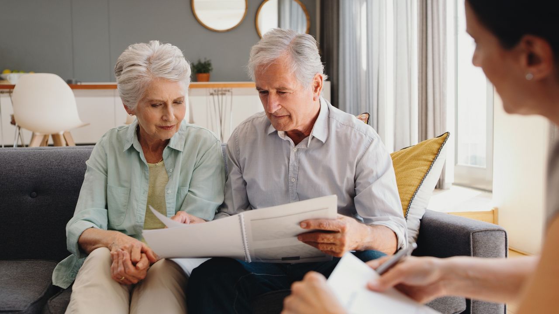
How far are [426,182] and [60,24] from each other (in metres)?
5.72

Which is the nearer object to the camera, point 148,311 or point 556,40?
point 556,40

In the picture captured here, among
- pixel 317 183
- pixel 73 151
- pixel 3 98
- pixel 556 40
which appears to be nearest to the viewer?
pixel 556 40

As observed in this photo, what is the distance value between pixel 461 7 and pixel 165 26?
4042 mm

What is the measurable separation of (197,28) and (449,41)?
3.72 meters

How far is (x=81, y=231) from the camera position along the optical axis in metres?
1.42

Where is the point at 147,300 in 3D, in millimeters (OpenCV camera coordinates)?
(-347, 378, 1235)

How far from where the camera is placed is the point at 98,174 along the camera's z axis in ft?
5.14

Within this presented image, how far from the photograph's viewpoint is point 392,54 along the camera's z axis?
4.23m

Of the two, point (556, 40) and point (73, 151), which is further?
point (73, 151)

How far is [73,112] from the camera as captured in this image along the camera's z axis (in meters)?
4.04

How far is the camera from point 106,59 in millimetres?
6113

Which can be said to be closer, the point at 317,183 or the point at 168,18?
the point at 317,183

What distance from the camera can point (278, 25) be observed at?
254 inches

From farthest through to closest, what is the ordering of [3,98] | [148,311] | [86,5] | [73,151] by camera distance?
[86,5] → [3,98] → [73,151] → [148,311]

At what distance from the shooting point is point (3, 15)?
5887 millimetres

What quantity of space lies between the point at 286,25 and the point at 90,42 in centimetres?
257

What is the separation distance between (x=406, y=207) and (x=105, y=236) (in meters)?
0.97

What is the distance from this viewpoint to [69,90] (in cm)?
399

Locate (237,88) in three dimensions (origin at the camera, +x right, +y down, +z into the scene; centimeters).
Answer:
(-46, -75, 518)

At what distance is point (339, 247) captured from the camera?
1.17 meters

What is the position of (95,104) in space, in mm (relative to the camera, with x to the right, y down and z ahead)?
(-1944, -562, 4977)

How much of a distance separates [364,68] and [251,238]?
13.0ft
